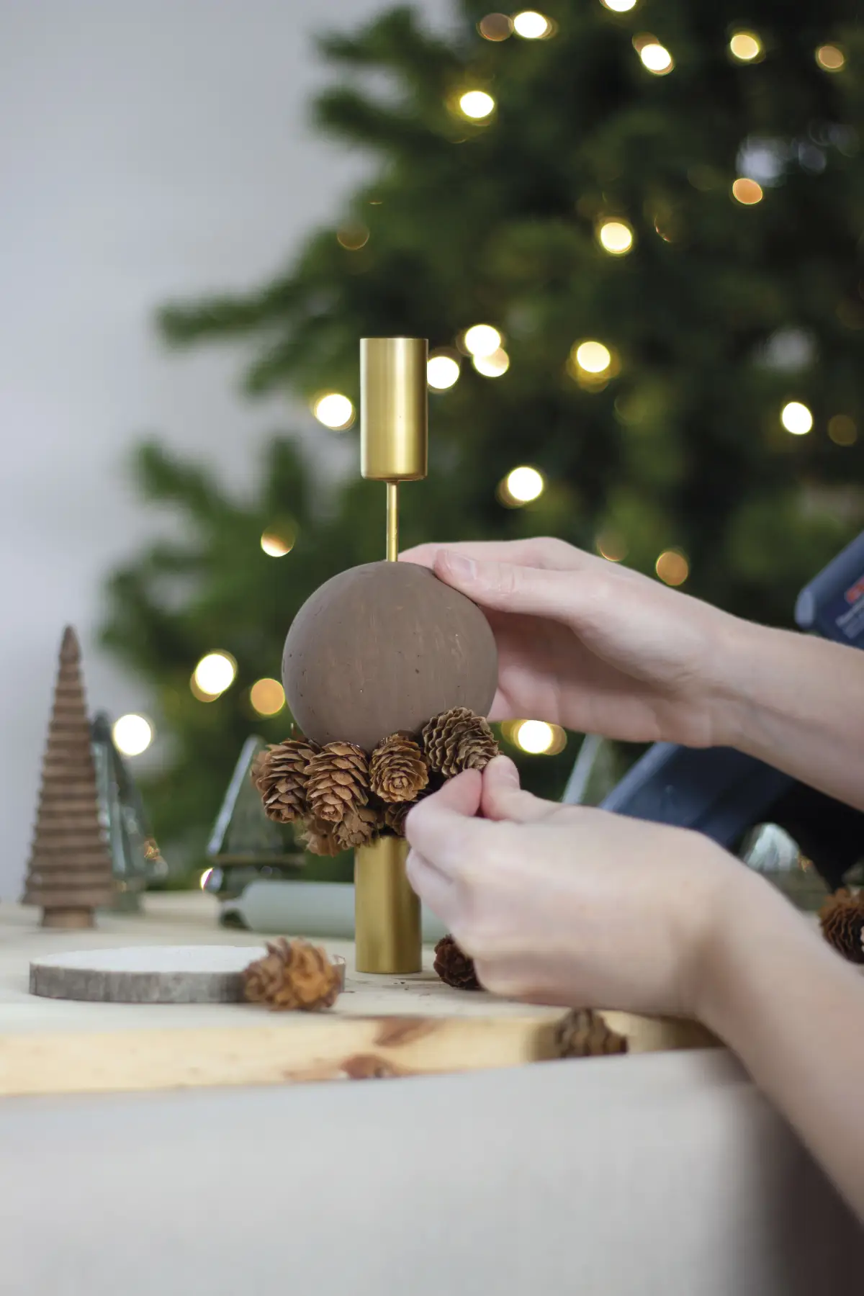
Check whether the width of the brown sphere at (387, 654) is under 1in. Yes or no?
no

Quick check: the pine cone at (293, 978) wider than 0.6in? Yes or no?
yes

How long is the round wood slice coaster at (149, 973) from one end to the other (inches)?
approx. 4.7in

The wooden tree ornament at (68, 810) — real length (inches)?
approx. 6.0in

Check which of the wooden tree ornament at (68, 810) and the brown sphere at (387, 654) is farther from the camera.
the wooden tree ornament

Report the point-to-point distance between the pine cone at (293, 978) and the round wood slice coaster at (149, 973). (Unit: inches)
approx. 2.4in

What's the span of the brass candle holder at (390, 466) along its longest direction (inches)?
approx. 11.1in

